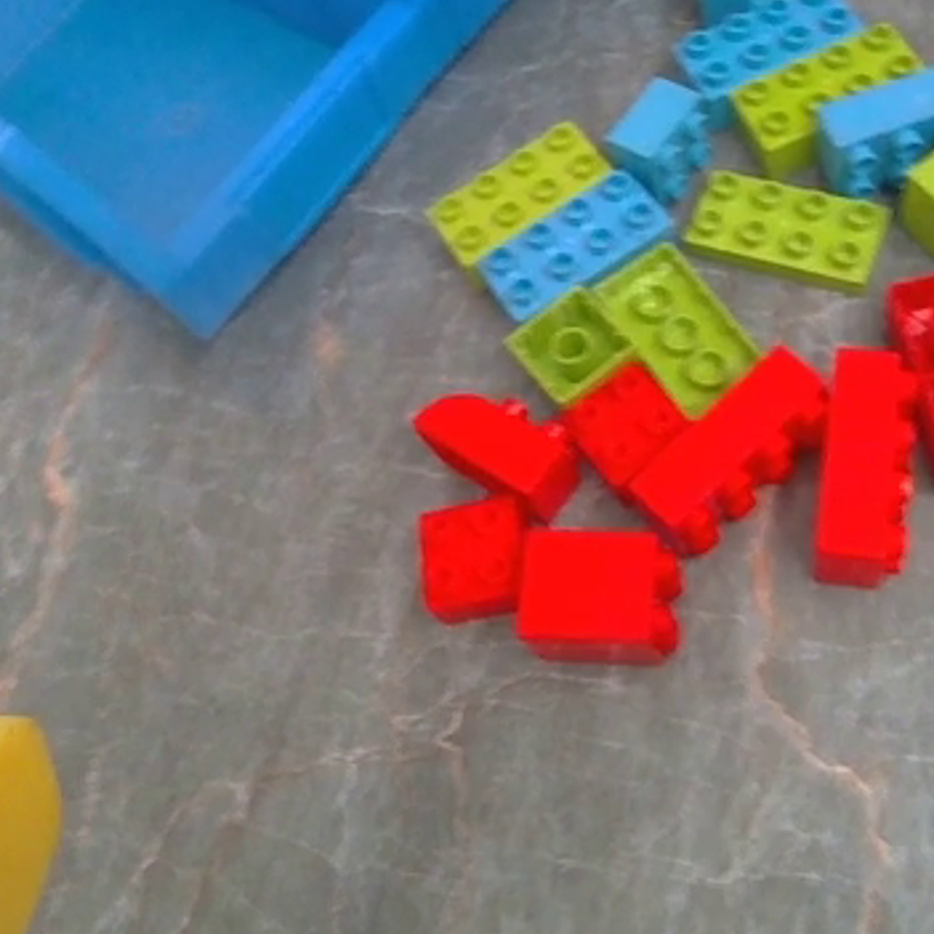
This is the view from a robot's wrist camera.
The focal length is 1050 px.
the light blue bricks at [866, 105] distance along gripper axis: 28.6 cm
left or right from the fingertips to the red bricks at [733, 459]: Right
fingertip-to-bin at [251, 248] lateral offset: 11.3 cm to the left
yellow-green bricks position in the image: [783, 227]
